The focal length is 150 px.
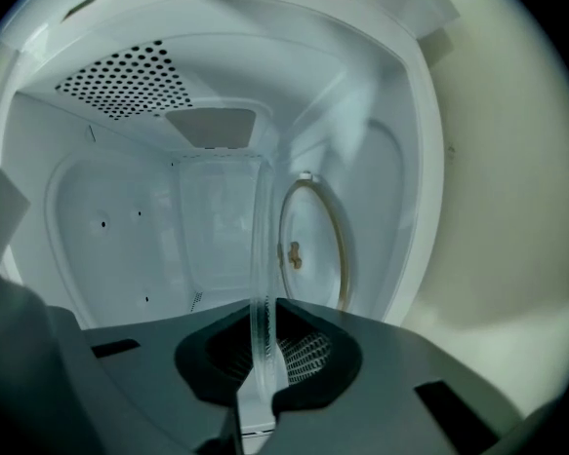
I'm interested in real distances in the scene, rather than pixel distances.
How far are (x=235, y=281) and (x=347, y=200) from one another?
275 mm

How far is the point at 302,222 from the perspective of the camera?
0.16 metres

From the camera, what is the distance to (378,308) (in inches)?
3.14

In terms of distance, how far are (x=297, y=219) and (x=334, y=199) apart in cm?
6.4

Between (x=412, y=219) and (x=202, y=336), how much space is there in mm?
112

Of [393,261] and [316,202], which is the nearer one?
[393,261]

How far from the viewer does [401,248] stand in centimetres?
6.7

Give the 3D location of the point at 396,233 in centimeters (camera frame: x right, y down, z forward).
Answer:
(6.0, 0.3, 6.9)

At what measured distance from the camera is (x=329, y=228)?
118 millimetres

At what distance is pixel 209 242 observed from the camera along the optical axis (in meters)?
0.26

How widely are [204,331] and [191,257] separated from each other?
24.6cm

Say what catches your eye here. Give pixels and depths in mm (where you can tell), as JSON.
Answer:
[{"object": "glass turntable plate", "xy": [259, 263]}, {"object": "roller ring", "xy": [334, 223]}, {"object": "drive hub", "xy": [295, 254], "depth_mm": 180}]

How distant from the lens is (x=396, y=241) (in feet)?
0.23

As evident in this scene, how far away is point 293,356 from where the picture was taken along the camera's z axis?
0.261ft

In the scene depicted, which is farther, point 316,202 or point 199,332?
point 316,202

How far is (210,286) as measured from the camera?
0.915 feet

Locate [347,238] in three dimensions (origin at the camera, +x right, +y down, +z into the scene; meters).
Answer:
(0.045, 0.008, 0.101)
